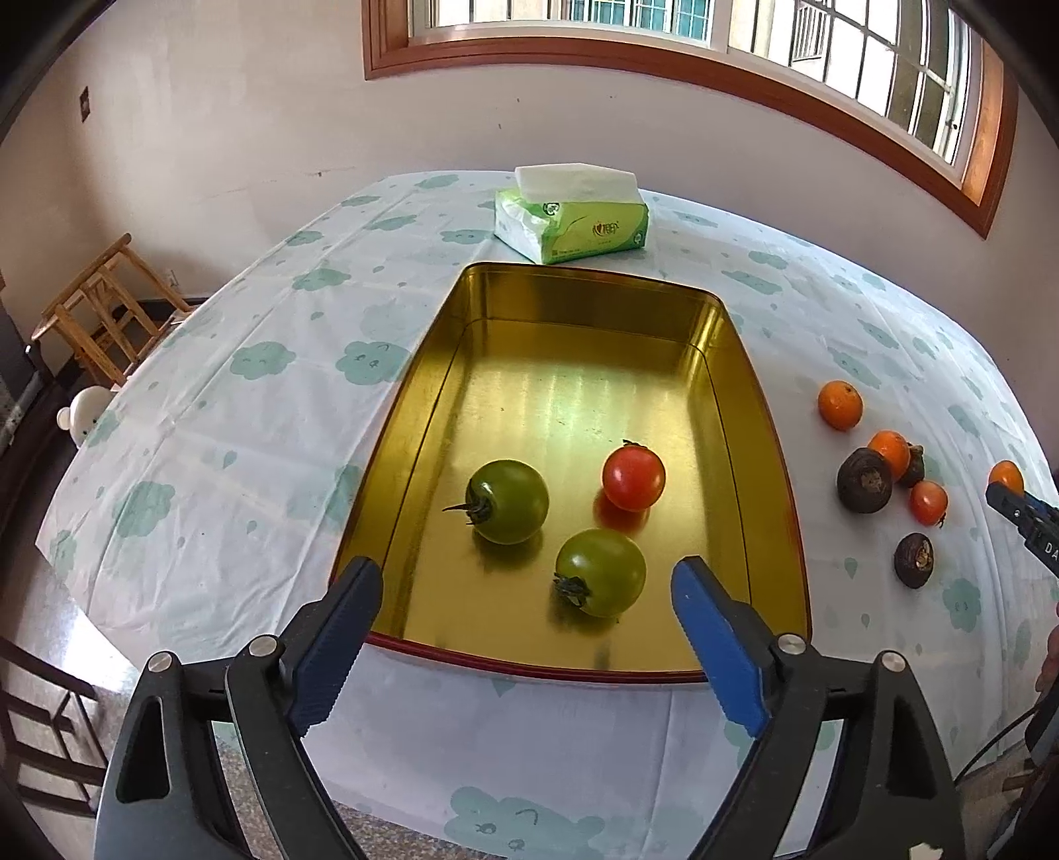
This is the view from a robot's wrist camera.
[request] Suppose the photo is turned upside down. Does the orange at column 840, row 404 end up nearer the top than the green tomato at column 601, row 571?
[reply] No.
[request] Were the two exactly the same model, which would appear bigger in this gripper's view, the orange at column 840, row 404 or the green tomato at column 601, row 571?
[reply] The green tomato.
[request] Turn the image a quarter turn counterclockwise. Which of the green tomato at column 601, row 571 or the orange at column 840, row 404 would then be further right?
[reply] The green tomato.
[request] If this photo were printed on thin paper and held up to a light, would the green tomato at column 601, row 571 look to the right or left of the orange at column 840, row 404 when seen from the front?
[reply] Left.
[request] To carry something from the green tomato at column 601, row 571 over to the orange at column 840, row 404, which direction in the camera image does the arm travel, left or right?
[reply] Right.
